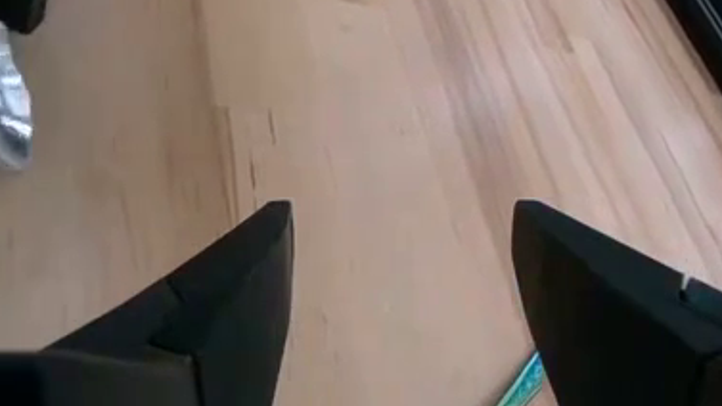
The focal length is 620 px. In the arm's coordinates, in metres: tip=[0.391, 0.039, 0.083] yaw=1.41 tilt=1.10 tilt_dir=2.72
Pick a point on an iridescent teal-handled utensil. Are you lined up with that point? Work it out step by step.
Iridescent teal-handled utensil: pixel (525, 387)
Spot straight below the gripper: (233, 369)
Gap right in the image ≈ 0.110 m
Gap up in the image ≈ 0.010 m (measured in the arm's xy plane; from this camera angle, the point appears below the landing spot)
Image right, in the arm's axes = (cos(yaw), sin(yaw)) = (cos(1.41), sin(1.41)) = (0.160, 0.987)
Image up, in the arm's axes = (-sin(yaw), cos(yaw)) = (-0.987, 0.160)
Move = gap right · image right + gap up · image up = 0.110 · (0.160, 0.987) + 0.010 · (-0.987, 0.160) = (0.008, 0.110) m
New position = tip + move = (0.391, 0.039) + (0.008, 0.110) = (0.399, 0.149) m
Distance to move = √(0.008² + 0.110²) = 0.110 m
Lined up (within 0.02 m)? 0.110 ≥ 0.02, so no
